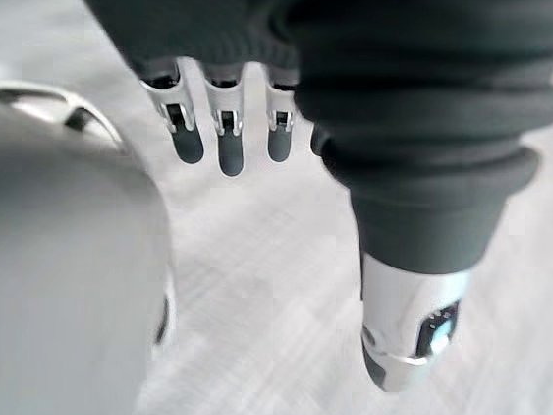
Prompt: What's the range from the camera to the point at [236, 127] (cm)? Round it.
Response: The depth of the point at [236, 127] is 18 cm.

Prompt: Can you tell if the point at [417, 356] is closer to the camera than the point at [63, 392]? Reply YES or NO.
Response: YES

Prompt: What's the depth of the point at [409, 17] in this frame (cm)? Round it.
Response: The photo places the point at [409, 17] at a depth of 5 cm.

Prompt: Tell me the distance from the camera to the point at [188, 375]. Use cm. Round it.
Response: The range from the camera to the point at [188, 375] is 53 cm.

